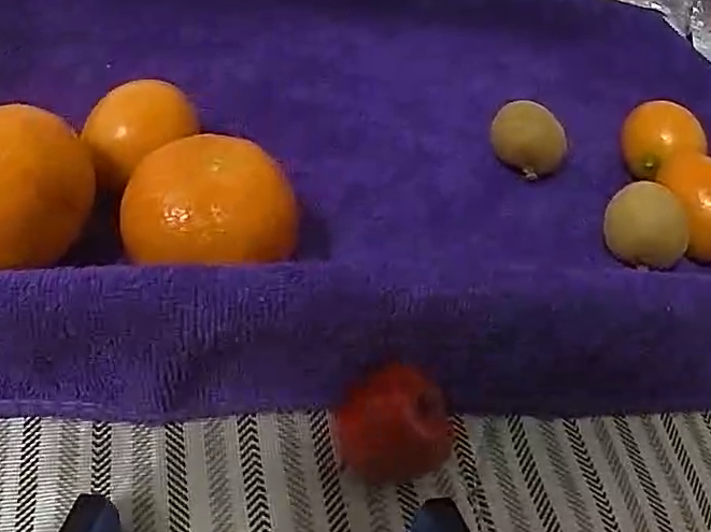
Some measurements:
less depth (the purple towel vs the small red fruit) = the small red fruit
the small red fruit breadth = 24 mm
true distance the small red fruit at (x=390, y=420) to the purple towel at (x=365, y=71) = 169 mm
